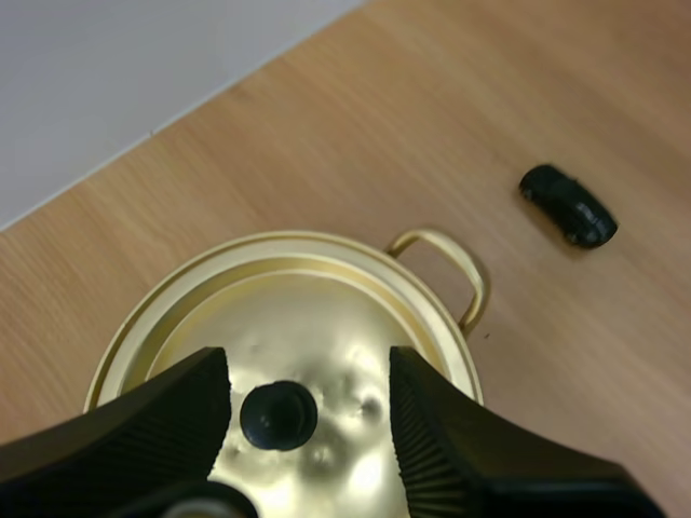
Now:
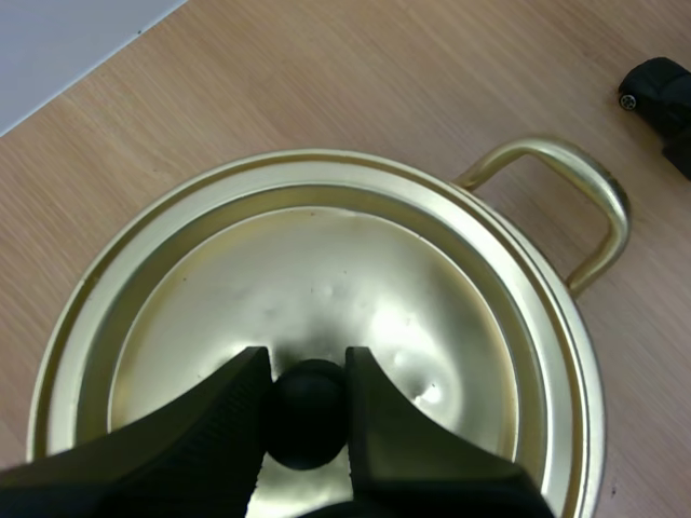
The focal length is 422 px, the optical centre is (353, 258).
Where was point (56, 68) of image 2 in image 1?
[83, 160]
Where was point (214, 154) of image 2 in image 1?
[203, 229]
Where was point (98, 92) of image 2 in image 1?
[114, 178]
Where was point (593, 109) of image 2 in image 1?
[501, 199]
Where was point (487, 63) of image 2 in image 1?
[420, 163]
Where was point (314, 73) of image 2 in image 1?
[286, 168]
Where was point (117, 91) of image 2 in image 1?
[129, 177]
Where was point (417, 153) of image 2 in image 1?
[364, 231]
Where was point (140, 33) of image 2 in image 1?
[152, 134]
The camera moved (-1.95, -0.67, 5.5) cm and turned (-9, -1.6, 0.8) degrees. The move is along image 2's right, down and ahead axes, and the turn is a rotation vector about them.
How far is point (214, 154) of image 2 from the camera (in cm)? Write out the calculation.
Same point in image 1: (203, 229)
Lens distortion: small
Without the rotation = (203, 229) rotated by (9, 1.6, -0.8) degrees = (212, 164)
Shift in y = 164 - 154 = 10 px
Pixels from centre = 164 - 258 = -94 px
Depth = (focal length * move down - pixels from centre * move ahead) / shift = (422 * (-0.67) - (-94) * 5.5) / 10 = (-282.74 - (-517)) / 10 = 234.26 / 10 = 23.4 cm
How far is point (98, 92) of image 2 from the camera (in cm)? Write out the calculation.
Same point in image 1: (114, 178)
Lens distortion: small
Without the rotation = (114, 178) rotated by (9, 1.6, -0.8) degrees = (118, 112)
Shift in x = 118 - 98 = 20 px
Pixels from centre = 118 - 353 = -235 px
Depth = (focal length * move right - pixels from centre * move ahead) / shift = (422 * (-1.95) - (-235) * 5.5) / 20 = (-822.9 - (-1292.5)) / 20 = 469.6 / 20 = 23.5 cm
